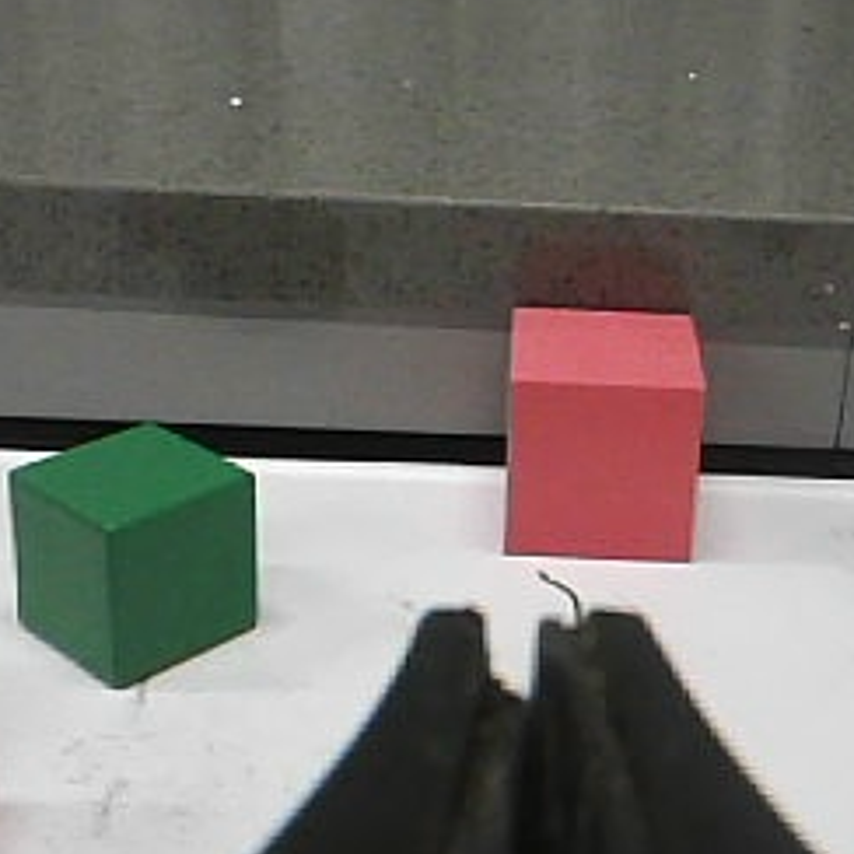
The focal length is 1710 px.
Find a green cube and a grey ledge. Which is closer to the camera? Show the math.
Green cube: at (134, 526), depth ≈ 44.7 cm
Grey ledge: at (166, 141), depth ≈ 60.6 cm
Compare the depths: 44.7 < 60.6
Answer: green cube
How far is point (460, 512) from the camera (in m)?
0.561
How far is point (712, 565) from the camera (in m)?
0.536
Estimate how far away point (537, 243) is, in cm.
56.5
